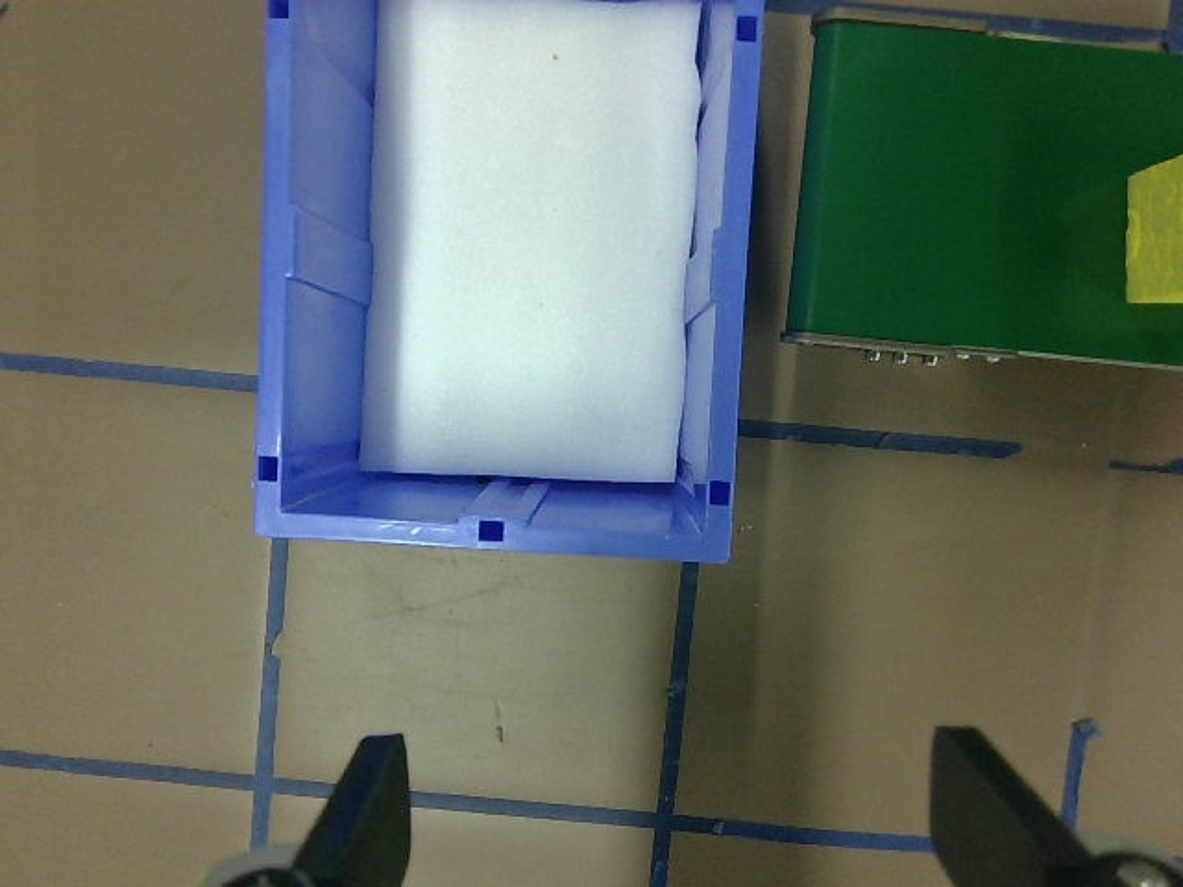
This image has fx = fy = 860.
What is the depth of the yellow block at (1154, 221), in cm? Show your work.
Physical size ≈ 6.2 cm
Opposite edges: (1154, 167), (1154, 302)
Size in pixels = 302 - 167 = 135 px
Distance from the camera = focal length * physical size / size in pixels = 860 * 6.2 / 135 = 39.5 cm
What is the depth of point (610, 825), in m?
0.511
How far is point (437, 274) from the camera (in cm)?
45.2
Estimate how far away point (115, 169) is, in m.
0.488
